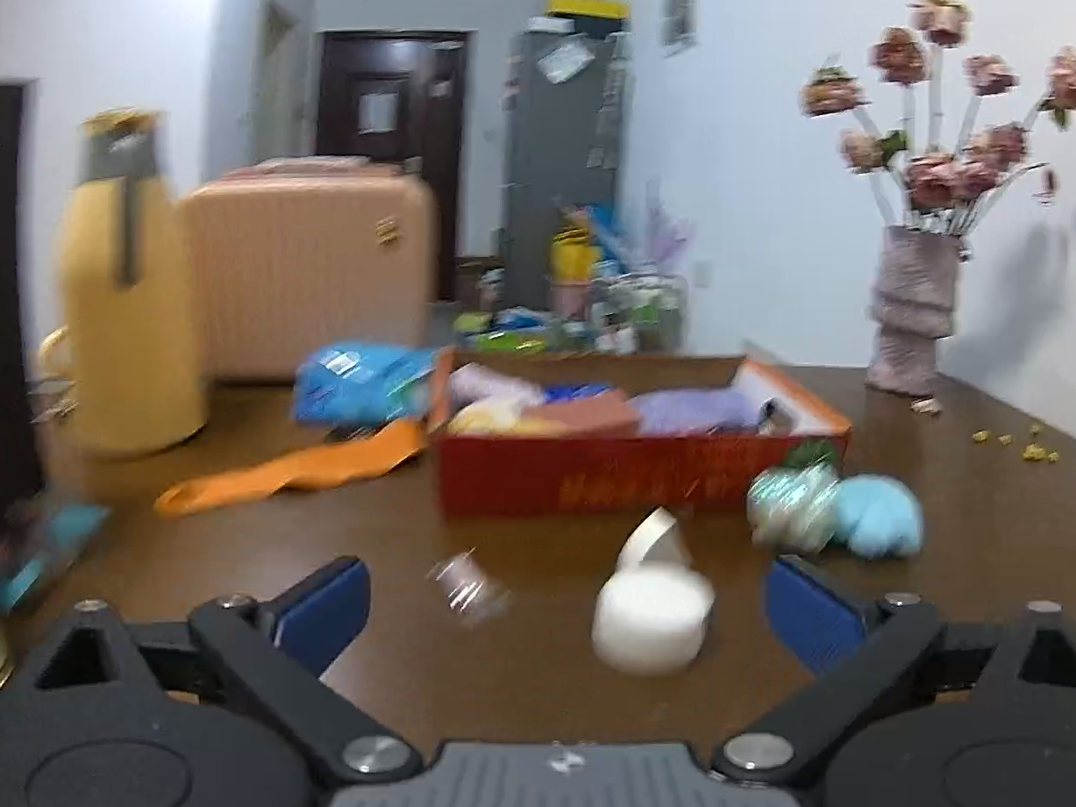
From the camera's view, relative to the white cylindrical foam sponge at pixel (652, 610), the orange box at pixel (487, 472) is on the left.
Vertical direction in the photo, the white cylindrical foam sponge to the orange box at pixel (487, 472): up.
